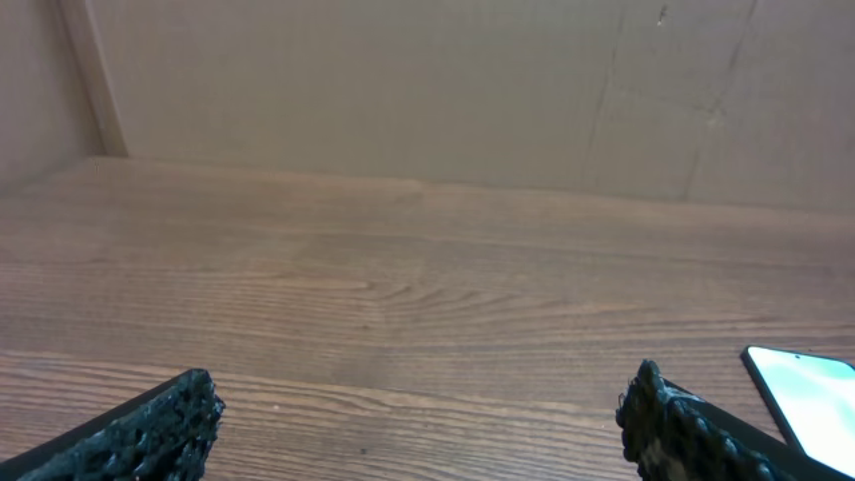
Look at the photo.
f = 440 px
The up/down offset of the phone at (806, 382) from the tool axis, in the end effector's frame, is 0.156 meters down.
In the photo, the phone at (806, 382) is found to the right of the gripper.
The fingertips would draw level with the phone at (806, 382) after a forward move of 0.164 meters.
